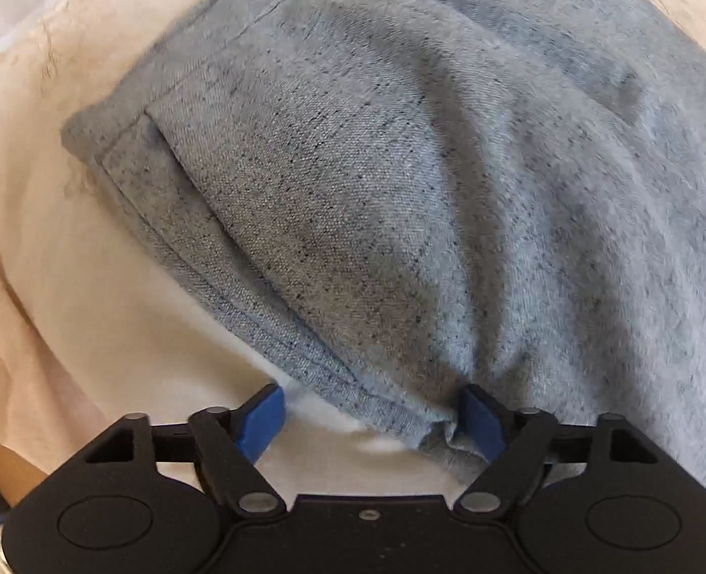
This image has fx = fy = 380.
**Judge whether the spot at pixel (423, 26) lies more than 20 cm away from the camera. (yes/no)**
No

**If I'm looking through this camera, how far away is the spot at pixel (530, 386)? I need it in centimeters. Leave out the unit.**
11.1

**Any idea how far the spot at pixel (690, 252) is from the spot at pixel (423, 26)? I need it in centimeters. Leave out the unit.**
15.9

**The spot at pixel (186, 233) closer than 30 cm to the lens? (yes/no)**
Yes

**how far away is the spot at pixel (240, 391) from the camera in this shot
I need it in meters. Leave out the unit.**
0.126

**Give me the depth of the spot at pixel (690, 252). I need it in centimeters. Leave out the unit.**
12.1

